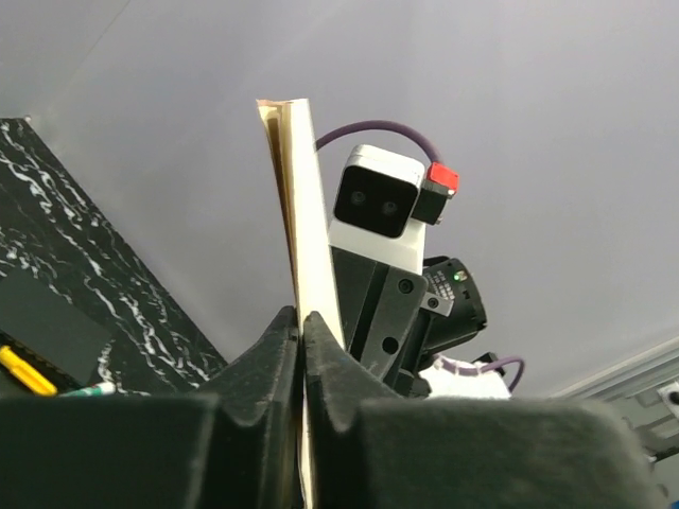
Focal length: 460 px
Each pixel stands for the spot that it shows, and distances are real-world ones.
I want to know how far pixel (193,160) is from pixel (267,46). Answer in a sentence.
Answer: Taking depth into account, pixel (193,160) and pixel (267,46) are 23.8 centimeters apart.
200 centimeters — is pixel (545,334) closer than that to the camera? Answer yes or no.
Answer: Yes
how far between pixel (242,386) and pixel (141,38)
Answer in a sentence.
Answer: In the real scene, pixel (242,386) and pixel (141,38) are separated by 85.7 centimeters, point to point.
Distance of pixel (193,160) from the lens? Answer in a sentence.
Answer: From the lens, pixel (193,160) is about 81.7 centimeters away.
